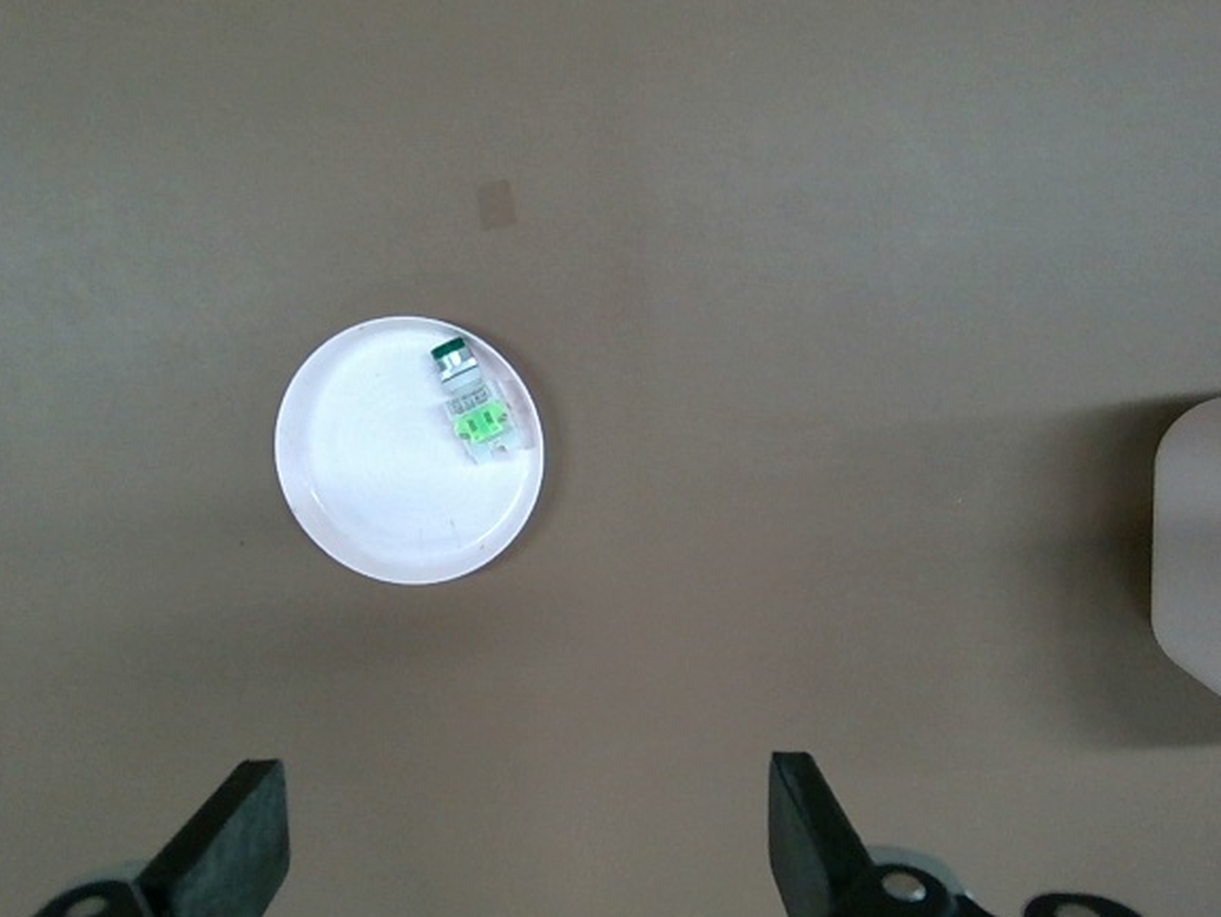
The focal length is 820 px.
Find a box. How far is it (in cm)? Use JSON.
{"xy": [1205, 560], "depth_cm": 50.5}
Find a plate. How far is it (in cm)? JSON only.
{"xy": [370, 501], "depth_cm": 58.0}
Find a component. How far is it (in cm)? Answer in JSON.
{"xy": [465, 398], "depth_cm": 54.4}
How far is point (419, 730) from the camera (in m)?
0.607
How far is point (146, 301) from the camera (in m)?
0.564
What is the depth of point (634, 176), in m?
0.543
